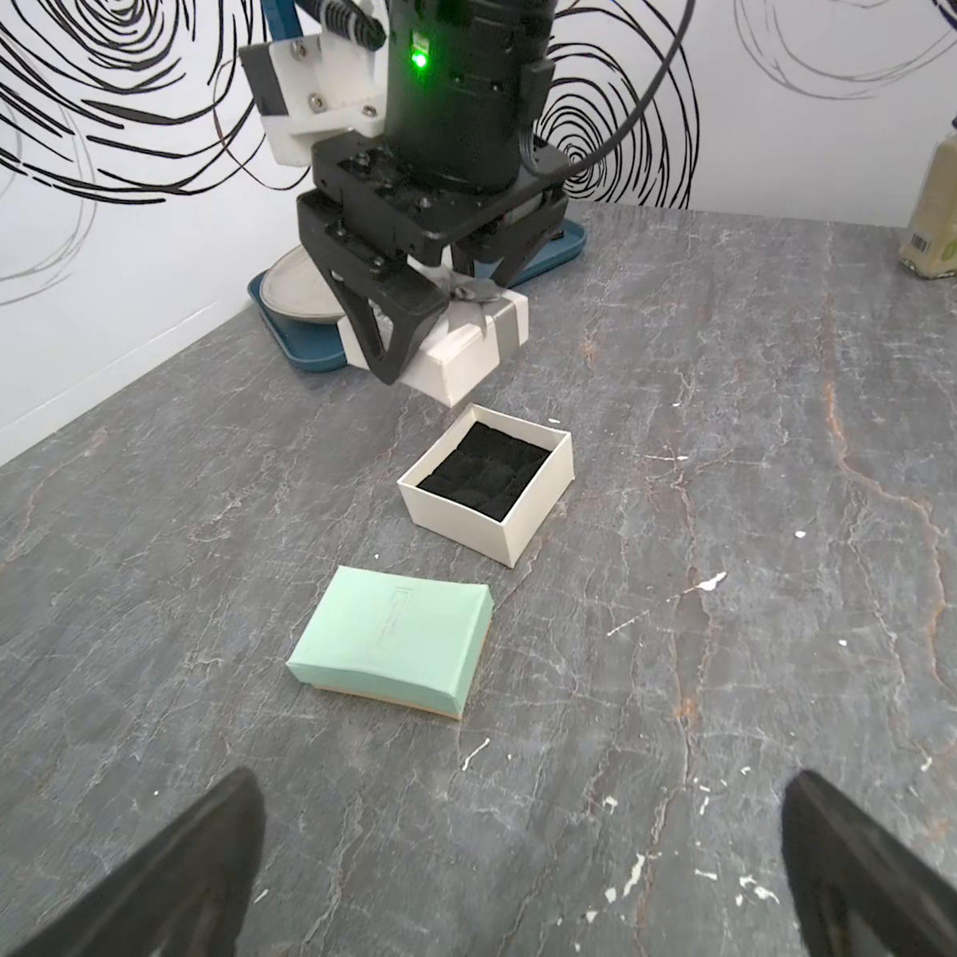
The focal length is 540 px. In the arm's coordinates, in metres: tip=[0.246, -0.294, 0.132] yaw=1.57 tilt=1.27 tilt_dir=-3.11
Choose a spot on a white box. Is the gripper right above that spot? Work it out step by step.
White box: at (501, 540)
Going straight down, the gripper lands at: (578, 925)
Gap right in the picture ≈ -0.027 m
Gap up in the picture ≈ 0.149 m
Picture right, in the arm's axes = (cos(yaw), sin(yaw)) = (cos(1.57), sin(1.57)) = (0.001, 1.000)
Picture up, in the arm's axes = (-sin(yaw), cos(yaw)) = (-1.000, 0.001)
Move = gap right * picture right + gap up * picture up = -0.027 * (0.001, 1.000) + 0.149 * (-1.000, 0.001) = (-0.149, -0.027) m
New position = tip + move = (0.246, -0.294) + (-0.149, -0.027) = (0.097, -0.321) m
Length of the move = sqrt((-0.149)^2 + (-0.027)^2) = 0.151 m
Lined up (within 0.02 m)? 0.151 >= 0.02, so no
